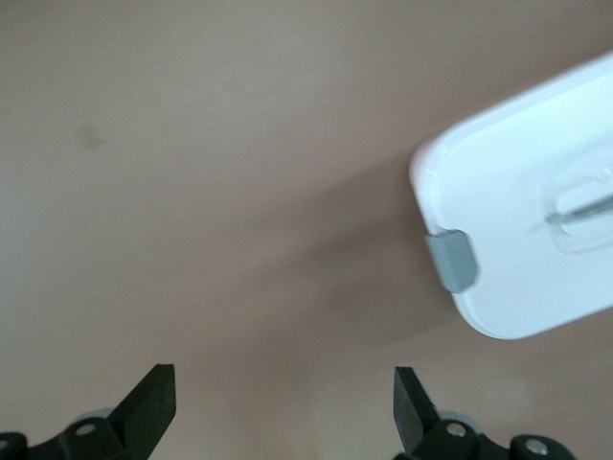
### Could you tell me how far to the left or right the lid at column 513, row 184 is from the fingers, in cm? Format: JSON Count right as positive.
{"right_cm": 20.0}

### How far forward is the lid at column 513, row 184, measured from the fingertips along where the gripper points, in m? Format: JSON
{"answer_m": 0.188}

